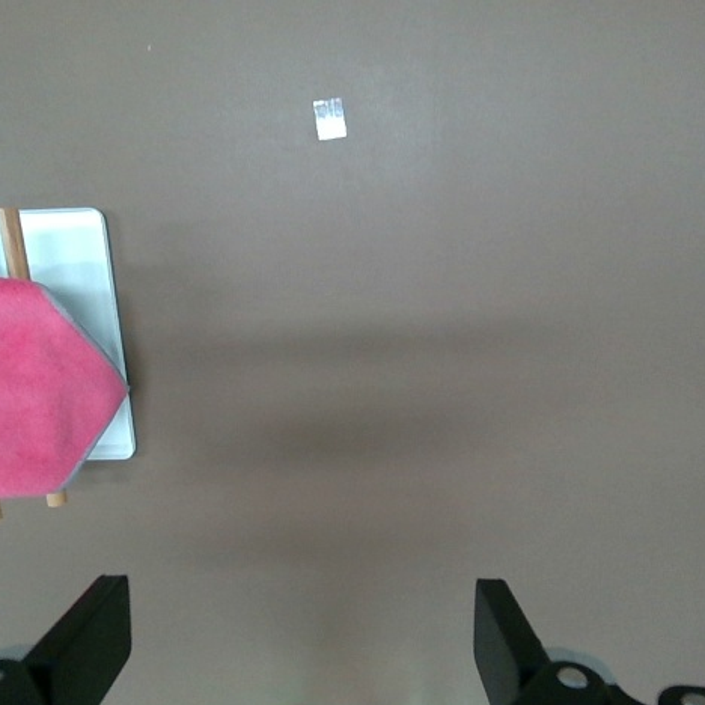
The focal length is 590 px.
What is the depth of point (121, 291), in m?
0.536
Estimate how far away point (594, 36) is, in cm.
47.1
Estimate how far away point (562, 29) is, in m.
0.470
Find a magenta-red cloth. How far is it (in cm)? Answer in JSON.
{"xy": [30, 392], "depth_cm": 44.9}
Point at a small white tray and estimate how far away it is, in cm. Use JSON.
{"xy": [68, 244], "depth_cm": 52.0}
